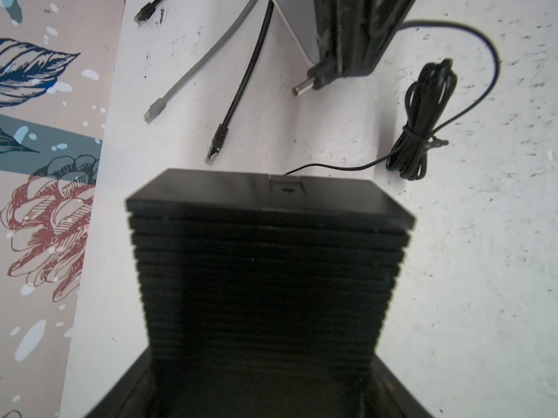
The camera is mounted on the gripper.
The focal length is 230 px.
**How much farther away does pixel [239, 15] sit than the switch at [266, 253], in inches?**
8.1 inches

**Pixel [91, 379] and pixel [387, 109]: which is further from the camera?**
Pixel [91, 379]

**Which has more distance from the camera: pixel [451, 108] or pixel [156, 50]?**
Pixel [156, 50]

